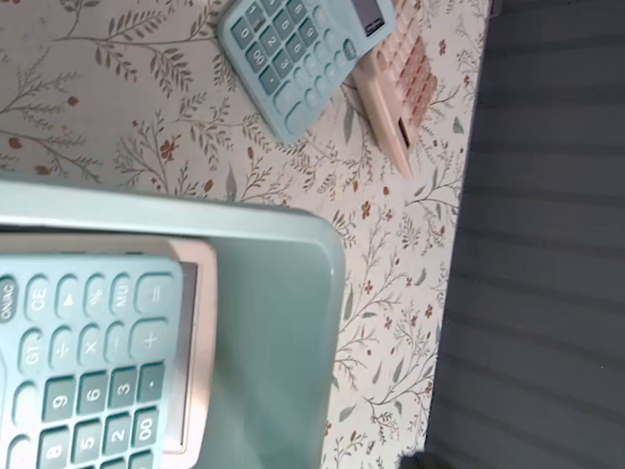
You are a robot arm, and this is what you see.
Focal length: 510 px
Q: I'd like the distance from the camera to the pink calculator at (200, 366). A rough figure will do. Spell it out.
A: twenty-seven centimetres
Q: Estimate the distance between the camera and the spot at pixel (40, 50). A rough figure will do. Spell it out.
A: twenty-five centimetres
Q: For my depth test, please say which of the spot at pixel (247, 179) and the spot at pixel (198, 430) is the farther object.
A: the spot at pixel (247, 179)
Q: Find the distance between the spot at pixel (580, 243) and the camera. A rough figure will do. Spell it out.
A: seventy-four centimetres
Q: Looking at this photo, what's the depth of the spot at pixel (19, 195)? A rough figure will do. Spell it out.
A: thirteen centimetres
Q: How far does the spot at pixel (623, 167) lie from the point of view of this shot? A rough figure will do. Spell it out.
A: seventy-two centimetres
